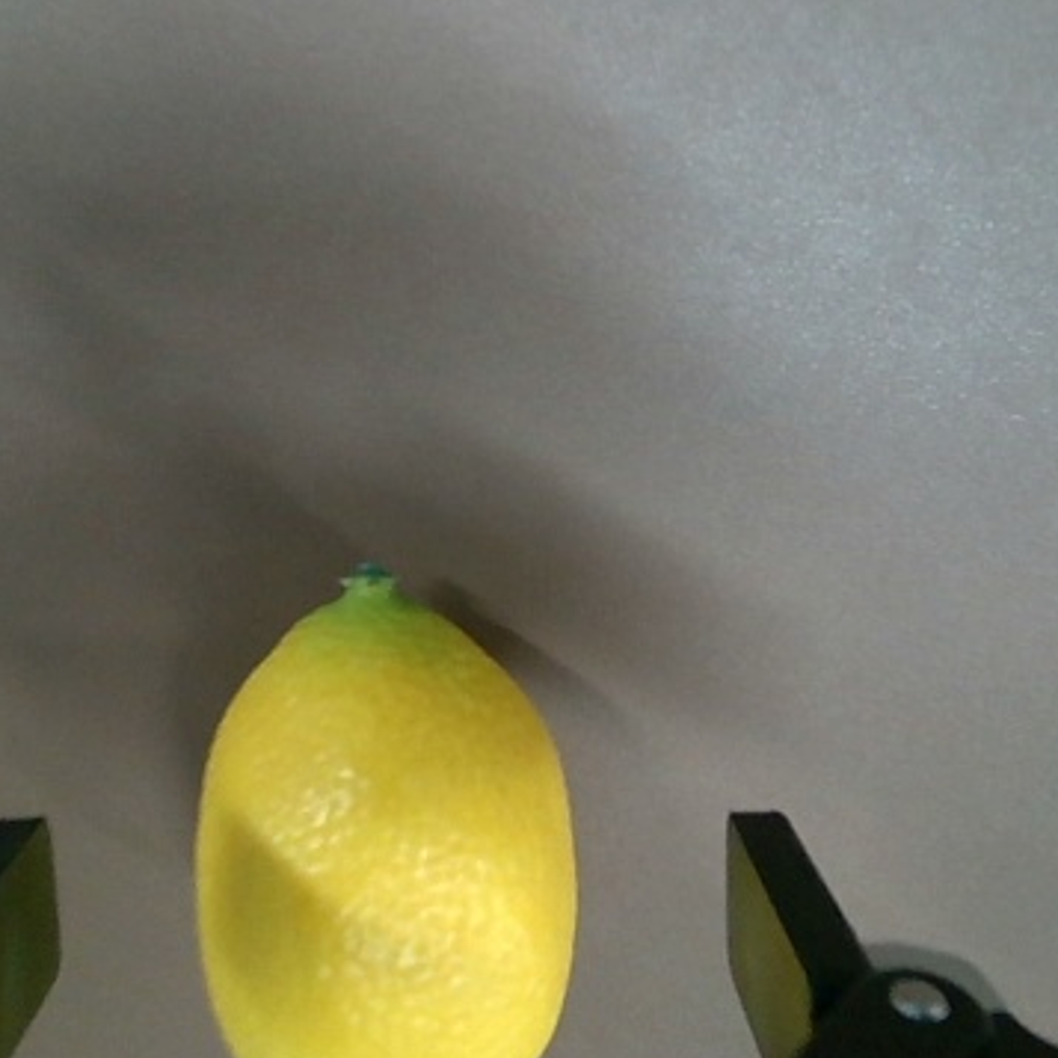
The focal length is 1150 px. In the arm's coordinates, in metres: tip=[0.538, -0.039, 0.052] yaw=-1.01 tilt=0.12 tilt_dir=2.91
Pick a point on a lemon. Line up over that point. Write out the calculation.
Lemon: at (389, 854)
Going straight down, the gripper lands at: (394, 831)
Error right in the picture: about 0.001 m
Error up in the picture: about 0.001 m
Picture right, in the arm's axes = (cos(yaw), sin(yaw)) = (cos(-1.01), sin(-1.01)) = (0.532, -0.847)
Picture up, in the arm's axes = (-sin(yaw), cos(yaw)) = (0.847, 0.532)
Move = error right * picture right + error up * picture up = 0.001 * (0.532, -0.847) + 0.001 * (0.847, 0.532) = (0.001, 0.000) m
New position = tip + move = (0.538, -0.039) + (0.001, 0.000) = (0.539, -0.039) m
Distance to move = sqrt(0.001^2 + 0.000^2) = 0.001 m
Lined up before the move (within 0.02 m)? 0.001 < 0.02, so yes
